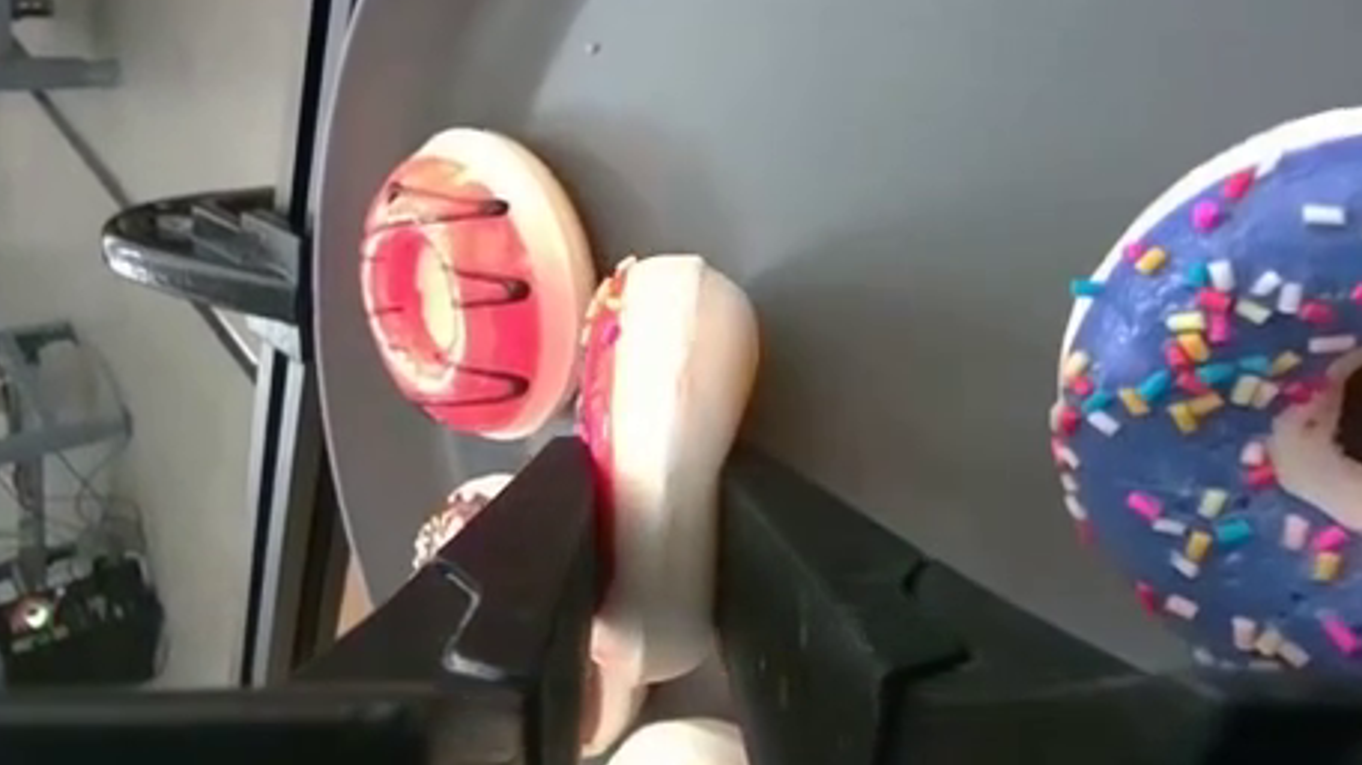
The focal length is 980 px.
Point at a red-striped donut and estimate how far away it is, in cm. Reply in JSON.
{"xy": [470, 282], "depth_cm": 14.5}
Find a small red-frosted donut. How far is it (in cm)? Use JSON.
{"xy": [664, 455], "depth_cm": 9.4}
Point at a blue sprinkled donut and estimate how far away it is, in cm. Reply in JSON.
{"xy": [1354, 416], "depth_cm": 7.8}
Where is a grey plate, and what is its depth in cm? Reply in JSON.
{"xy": [909, 61], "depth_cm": 10.4}
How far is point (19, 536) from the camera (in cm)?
342.3
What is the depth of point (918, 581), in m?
0.07
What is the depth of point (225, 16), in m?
2.19
